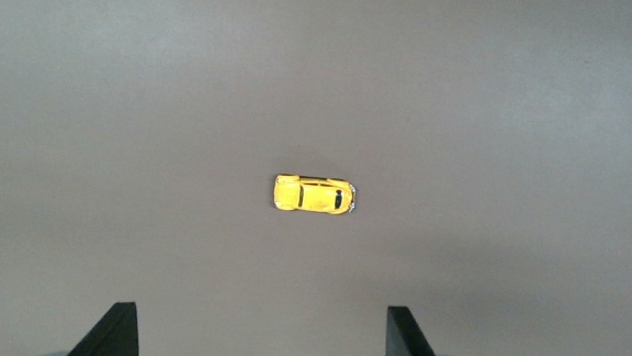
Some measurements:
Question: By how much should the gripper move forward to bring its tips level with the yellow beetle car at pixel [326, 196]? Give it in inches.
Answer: 15.6 in

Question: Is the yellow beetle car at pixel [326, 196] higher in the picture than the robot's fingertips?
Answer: yes

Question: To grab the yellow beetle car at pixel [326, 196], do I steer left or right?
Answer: right

